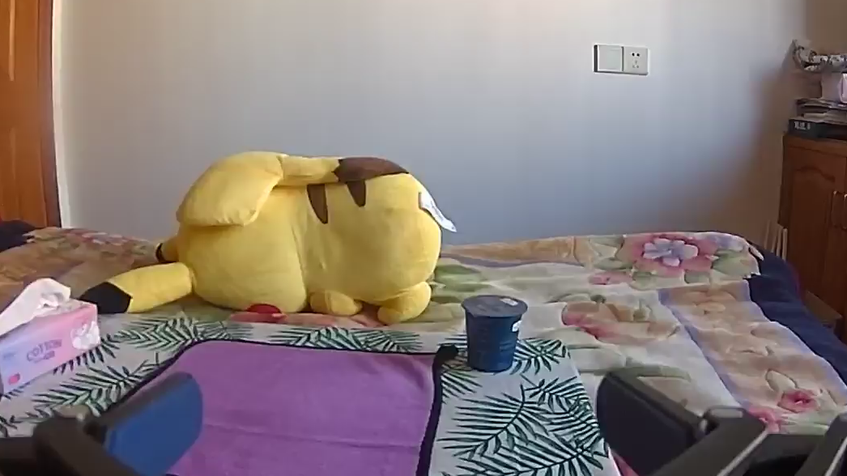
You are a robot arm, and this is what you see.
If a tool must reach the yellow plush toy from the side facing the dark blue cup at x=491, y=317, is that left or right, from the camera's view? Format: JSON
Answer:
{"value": "right"}
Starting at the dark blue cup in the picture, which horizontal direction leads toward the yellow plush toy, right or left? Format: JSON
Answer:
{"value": "left"}
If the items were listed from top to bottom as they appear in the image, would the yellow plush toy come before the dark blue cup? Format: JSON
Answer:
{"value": "yes"}
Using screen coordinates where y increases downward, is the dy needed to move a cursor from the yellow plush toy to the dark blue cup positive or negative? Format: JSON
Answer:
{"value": "positive"}
